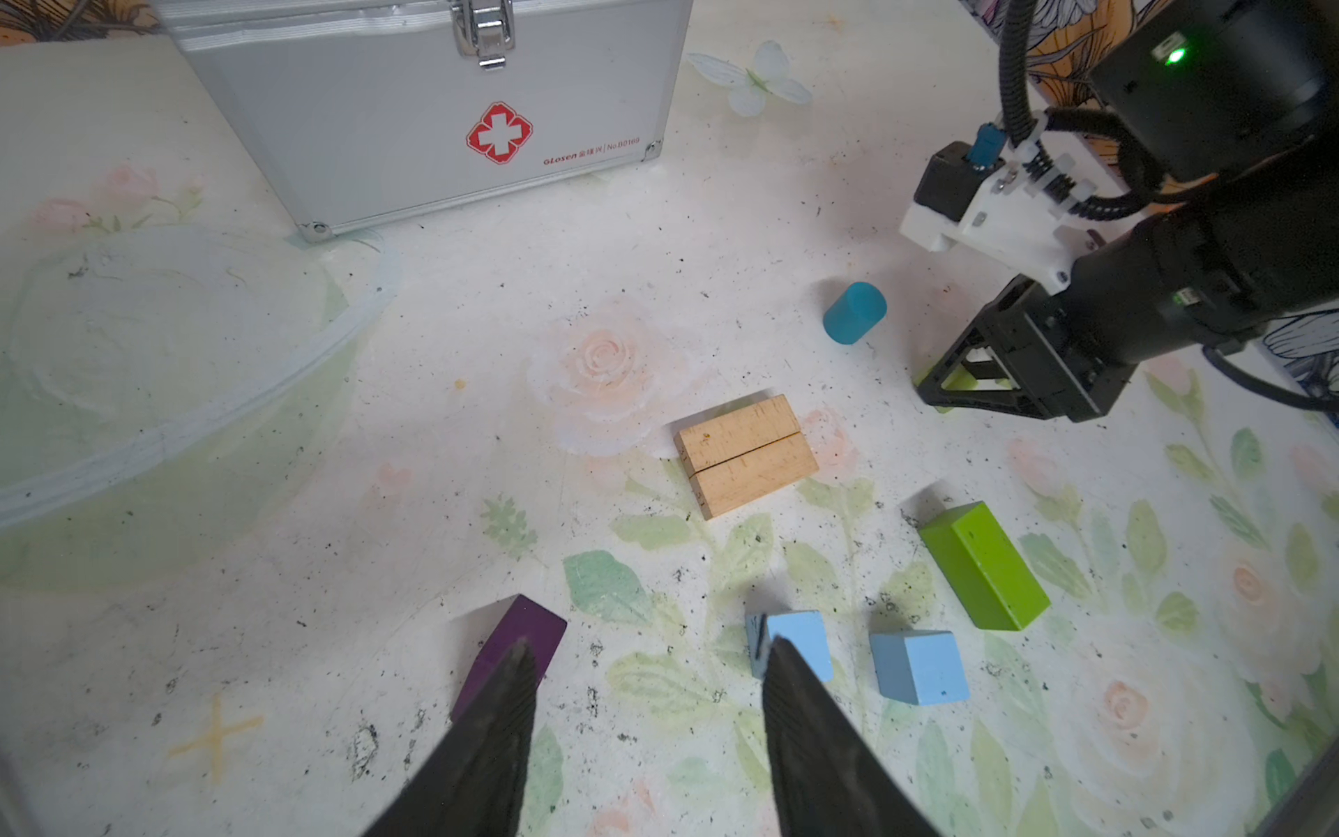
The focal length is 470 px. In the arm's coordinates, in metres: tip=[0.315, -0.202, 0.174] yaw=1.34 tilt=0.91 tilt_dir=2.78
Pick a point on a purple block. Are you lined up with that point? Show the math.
Purple block: pixel (527, 623)
Where the gripper would land, going straight down: (596, 654)
Gap right in the picture ≈ -0.035 m
Gap up in the picture ≈ 0.013 m
Picture right, in the arm's axes = (cos(yaw), sin(yaw)) = (cos(1.34), sin(1.34)) = (0.229, 0.973)
Picture up, in the arm's axes = (-sin(yaw), cos(yaw)) = (-0.973, 0.229)
Move = gap right * picture right + gap up * picture up = -0.035 * (0.229, 0.973) + 0.013 * (-0.973, 0.229) = (-0.021, -0.031) m
Goal = tip + move = (0.315, -0.202) + (-0.021, -0.031) = (0.294, -0.233) m
Length of the move = sqrt((-0.021)^2 + (-0.031)^2) = 0.037 m
Lined up (within 0.02 m)? 0.037 >= 0.02, so no
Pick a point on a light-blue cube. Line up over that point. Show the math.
Light-blue cube: pixel (918, 664)
Where the gripper would land, going straight down: (596, 654)
Gap right in the picture ≈ 0.160 m
Gap up in the picture ≈ -0.005 m
Picture right, in the arm's axes = (cos(yaw), sin(yaw)) = (cos(1.34), sin(1.34)) = (0.229, 0.973)
Picture up, in the arm's axes = (-sin(yaw), cos(yaw)) = (-0.973, 0.229)
Move = gap right * picture right + gap up * picture up = 0.160 * (0.229, 0.973) + (-0.005) * (-0.973, 0.229) = (0.042, 0.155) m
Goal = tip + move = (0.315, -0.202) + (0.042, 0.155) = (0.357, -0.047) m
Length of the move = sqrt(0.042^2 + 0.155^2) = 0.161 m
Lined up to begin with (within 0.02 m)? 0.161 >= 0.02, so no
